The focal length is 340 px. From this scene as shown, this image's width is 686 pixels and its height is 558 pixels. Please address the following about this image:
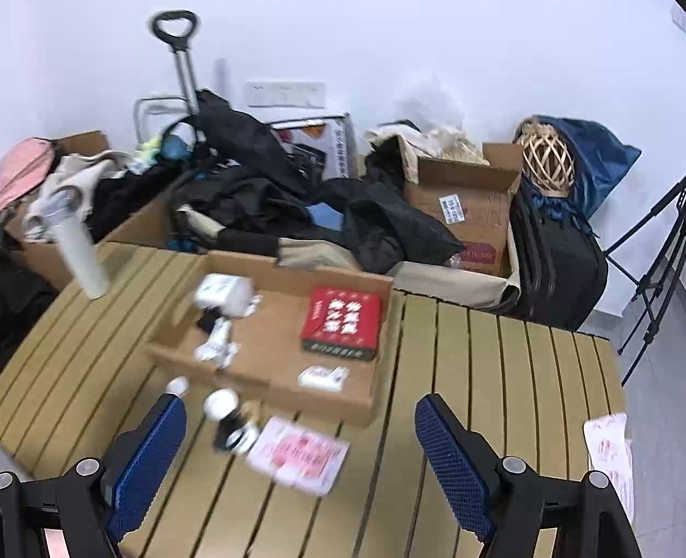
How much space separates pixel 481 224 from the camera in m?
0.661

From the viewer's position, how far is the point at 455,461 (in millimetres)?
80

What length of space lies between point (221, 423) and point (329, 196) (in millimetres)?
611

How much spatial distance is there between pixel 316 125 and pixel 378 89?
0.211 m

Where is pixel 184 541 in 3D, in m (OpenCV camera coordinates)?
(-0.173, 0.302, 0.265)

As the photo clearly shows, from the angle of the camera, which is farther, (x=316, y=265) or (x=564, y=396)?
(x=316, y=265)

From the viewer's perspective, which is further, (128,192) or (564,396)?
(128,192)

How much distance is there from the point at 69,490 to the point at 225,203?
0.752 meters

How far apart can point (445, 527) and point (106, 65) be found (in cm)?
161.5

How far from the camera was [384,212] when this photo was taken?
545 mm

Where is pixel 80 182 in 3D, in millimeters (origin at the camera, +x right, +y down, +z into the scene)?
(-635, -258, 616)

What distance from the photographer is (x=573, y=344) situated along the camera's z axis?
1.687 feet

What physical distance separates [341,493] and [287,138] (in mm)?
886

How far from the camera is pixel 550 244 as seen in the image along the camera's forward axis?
66.3cm

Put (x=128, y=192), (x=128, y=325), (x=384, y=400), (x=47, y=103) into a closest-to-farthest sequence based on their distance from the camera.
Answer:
(x=384, y=400) < (x=128, y=325) < (x=128, y=192) < (x=47, y=103)

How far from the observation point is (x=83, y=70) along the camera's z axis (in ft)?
2.813

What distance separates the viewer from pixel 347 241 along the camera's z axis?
595 mm

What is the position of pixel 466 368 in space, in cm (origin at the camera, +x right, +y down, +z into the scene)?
(19.2, 13.1, 47.5)

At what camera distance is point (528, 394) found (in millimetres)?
441

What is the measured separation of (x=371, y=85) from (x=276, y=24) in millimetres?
337

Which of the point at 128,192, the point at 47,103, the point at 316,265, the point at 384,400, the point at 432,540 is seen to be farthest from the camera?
the point at 47,103

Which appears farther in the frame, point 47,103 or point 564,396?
point 47,103

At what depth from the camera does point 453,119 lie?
82.1 cm
